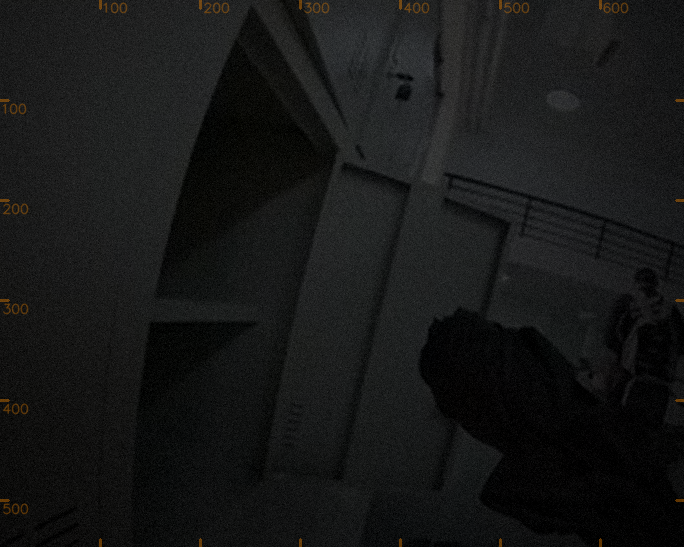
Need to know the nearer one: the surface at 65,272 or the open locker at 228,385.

the surface at 65,272

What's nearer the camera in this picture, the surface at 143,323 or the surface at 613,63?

the surface at 143,323

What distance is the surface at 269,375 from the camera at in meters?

approximately 0.487m

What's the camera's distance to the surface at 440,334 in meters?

approximately 0.263m

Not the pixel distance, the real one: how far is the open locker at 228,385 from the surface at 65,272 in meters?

approximately 0.360m

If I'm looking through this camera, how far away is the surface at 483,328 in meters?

approximately 0.246m

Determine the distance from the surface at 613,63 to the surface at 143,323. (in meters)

approximately 5.766m

